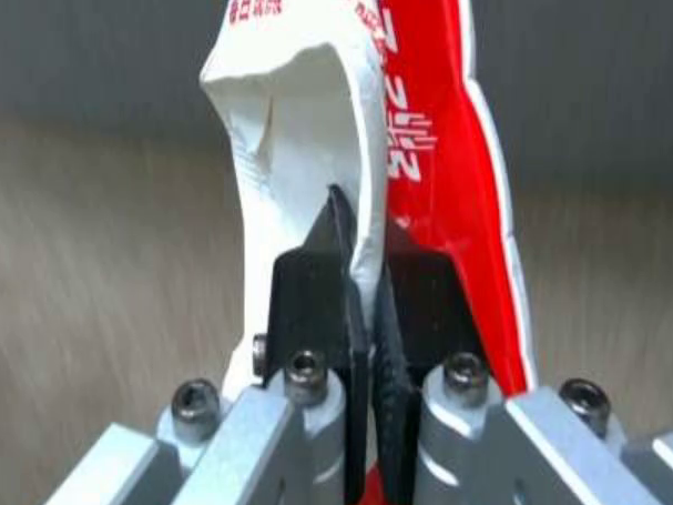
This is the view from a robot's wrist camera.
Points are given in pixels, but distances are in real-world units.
How far is it from the spot at <537, 82> over to the spot at <599, 224>? -> 7.6 cm
Give me the range from the camera to the spot at <537, 82>. -> 33.5 cm
What depth does the camera see the spot at <529, 68> at? -> 33.7 cm
Tell me which of the spot at <277, 101> and the spot at <642, 288> sits nearer to the lens. -> The spot at <277, 101>
Tell me how far into the scene the spot at <460, 84> sits, measured from the camera. -> 13.4 cm
Need depth of the spot at <424, 64> from the camera. -> 13.6 cm
